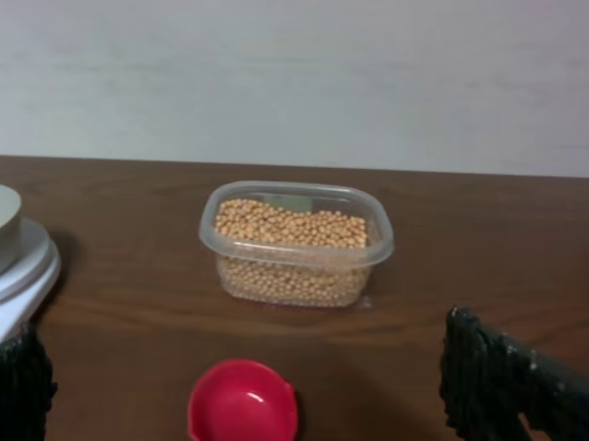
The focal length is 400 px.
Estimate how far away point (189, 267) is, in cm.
40.1
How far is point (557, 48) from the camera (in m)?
0.52
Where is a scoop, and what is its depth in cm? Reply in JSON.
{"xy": [243, 403], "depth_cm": 25.6}
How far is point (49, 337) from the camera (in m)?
0.32
